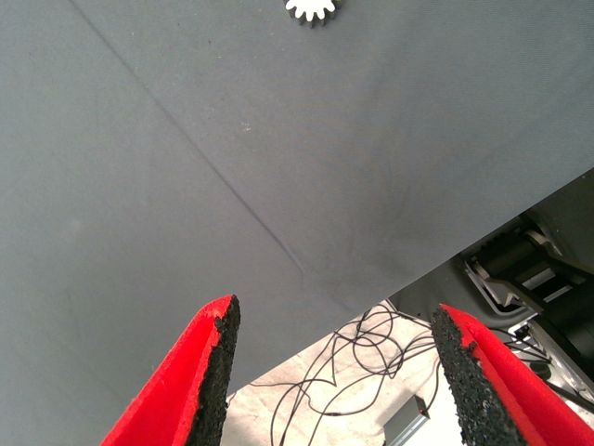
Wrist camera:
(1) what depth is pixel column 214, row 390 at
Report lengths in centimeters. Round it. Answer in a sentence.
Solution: From the viewpoint of this photo, pixel column 214, row 390 is 7 cm away.
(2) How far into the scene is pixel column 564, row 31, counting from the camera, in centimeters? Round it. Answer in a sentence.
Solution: From the lens, pixel column 564, row 31 is about 25 cm away.
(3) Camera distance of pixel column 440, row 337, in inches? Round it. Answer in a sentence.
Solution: Looking through the camera, pixel column 440, row 337 is about 4 in away.
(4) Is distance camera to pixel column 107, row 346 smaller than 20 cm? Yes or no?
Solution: No.
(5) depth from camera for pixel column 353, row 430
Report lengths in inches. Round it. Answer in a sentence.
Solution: Along the camera's viewing axis, pixel column 353, row 430 is 58 in out.
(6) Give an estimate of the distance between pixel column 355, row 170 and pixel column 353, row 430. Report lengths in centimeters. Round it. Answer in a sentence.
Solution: As the crow flies, pixel column 355, row 170 to pixel column 353, row 430 is 149 cm.
